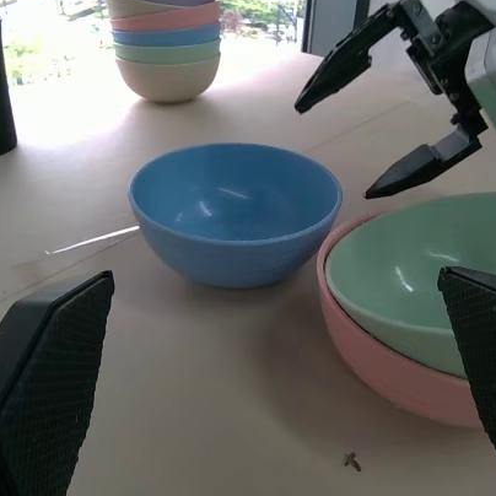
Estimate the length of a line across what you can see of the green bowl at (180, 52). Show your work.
True size ~ 11.9 cm
Edge pixels: (117, 54), (219, 51)
Apparent size = sqrt((219 - 117)**2 + (54 - 51)**2) = 102 px
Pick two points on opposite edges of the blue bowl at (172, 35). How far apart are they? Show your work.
True size ~ 12.2 cm
Edge pixels: (115, 40), (220, 32)
Apparent size = sqrt((220 - 115)**2 + (40 - 32)**2) = 105 px
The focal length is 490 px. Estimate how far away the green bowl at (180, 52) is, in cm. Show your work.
Depth = focal length * true size / apparent size = 490 * 11.9 / 102 = 57.2 cm
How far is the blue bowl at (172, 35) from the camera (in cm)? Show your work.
Depth = focal length * true size / apparent size = 490 * 12.2 / 105 = 56.9 cm
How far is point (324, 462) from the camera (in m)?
0.205
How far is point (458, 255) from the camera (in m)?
0.272
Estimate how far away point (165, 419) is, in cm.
22.3
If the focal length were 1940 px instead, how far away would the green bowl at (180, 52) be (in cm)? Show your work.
Depth = focal length * true size / apparent size = 1940 * 11.9 / 102 = 226.3 cm
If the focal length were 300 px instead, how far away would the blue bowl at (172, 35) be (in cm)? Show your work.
Depth = focal length * true size / apparent size = 300 * 12.2 / 105 = 34.9 cm
